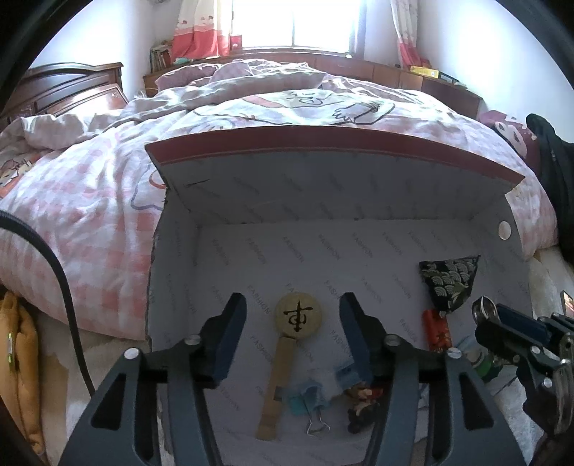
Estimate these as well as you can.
the red-edged lid near (335, 179) depth estimate (m) ... 0.13
farther item, pixel (302, 131) vs pixel (189, 234) ... pixel (189, 234)
less depth (pixel (424, 315) vs the teal binder clip near (308, 401)) ... teal binder clip near (308, 401)
the red cylindrical tube near (437, 331) z distance from camera (m) ... 0.13
farther one between pixel (197, 83) and pixel (456, 182) ... pixel (197, 83)
est. distance the black character near (297, 318) to the red cylindrical tube near (437, 331) (m) ... 0.11
the black character near (297, 318) depth from viewpoint (m) ... 0.13
